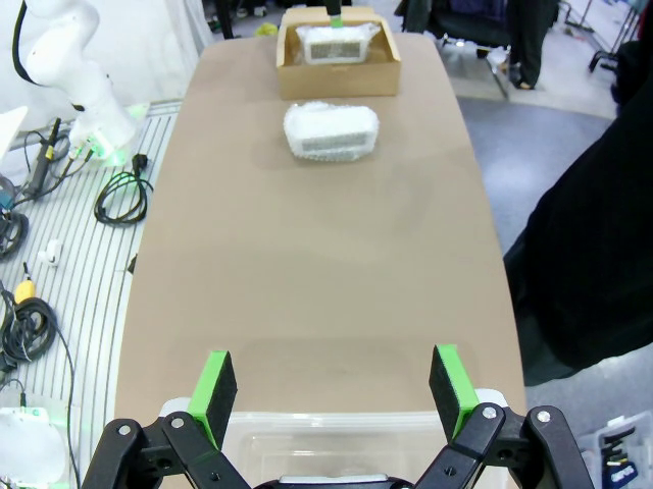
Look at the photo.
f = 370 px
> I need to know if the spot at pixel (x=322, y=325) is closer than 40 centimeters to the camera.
no
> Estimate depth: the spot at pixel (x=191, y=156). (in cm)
That's 66.7 centimeters.
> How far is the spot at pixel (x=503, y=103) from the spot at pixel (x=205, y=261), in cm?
~216.2 centimeters
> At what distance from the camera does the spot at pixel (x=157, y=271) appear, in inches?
It's roughly 22.0 inches from the lens.
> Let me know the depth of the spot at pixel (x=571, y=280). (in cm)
It's 54.8 centimeters away.
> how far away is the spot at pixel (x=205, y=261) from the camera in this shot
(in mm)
It's 565 millimeters away.
